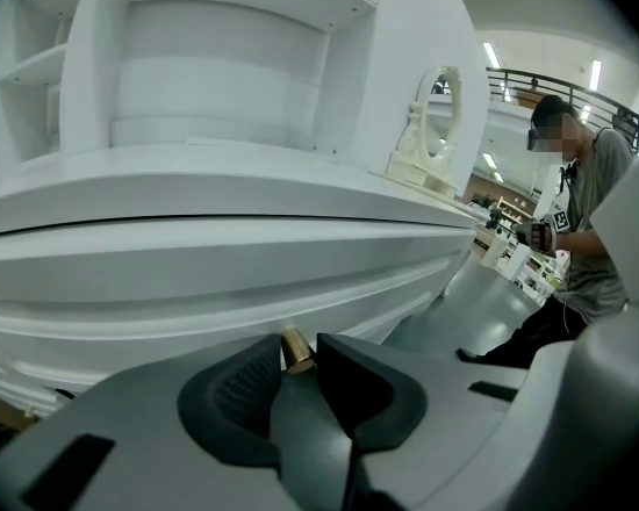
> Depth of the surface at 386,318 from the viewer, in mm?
168
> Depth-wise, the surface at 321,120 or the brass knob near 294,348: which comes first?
brass knob near 294,348
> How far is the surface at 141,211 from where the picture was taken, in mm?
54
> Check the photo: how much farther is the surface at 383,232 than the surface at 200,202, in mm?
46
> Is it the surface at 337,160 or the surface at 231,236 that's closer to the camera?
surface at 231,236
